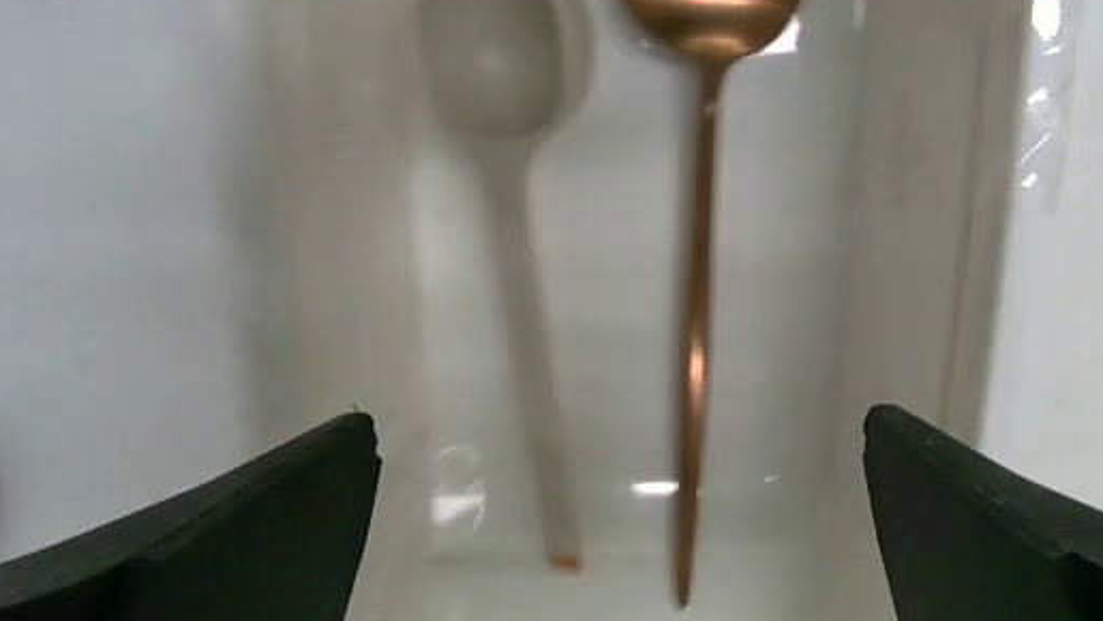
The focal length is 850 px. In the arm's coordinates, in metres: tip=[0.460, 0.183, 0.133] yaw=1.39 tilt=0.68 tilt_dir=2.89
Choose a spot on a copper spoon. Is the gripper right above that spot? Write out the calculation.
Copper spoon: at (701, 228)
Going straight down, the gripper lands at: (612, 321)
Error right in the image ≈ 0.025 m
Error up in the image ≈ 0.026 m
Image right, in the arm's axes = (cos(yaw), sin(yaw)) = (cos(1.39), sin(1.39)) = (0.180, 0.984)
Image up, in the arm's axes = (-sin(yaw), cos(yaw)) = (-0.984, 0.180)
Move = error right × image right + error up × image up = 0.025 × (0.180, 0.984) + 0.026 × (-0.984, 0.180) = (-0.021, 0.029) m
New position = tip + move = (0.460, 0.183) + (-0.021, 0.029) = (0.439, 0.212) m
Length of the move = √((-0.021)² + 0.029²) = 0.036 m
Lined up (within 0.02 m)? 0.036 ≥ 0.02, so no
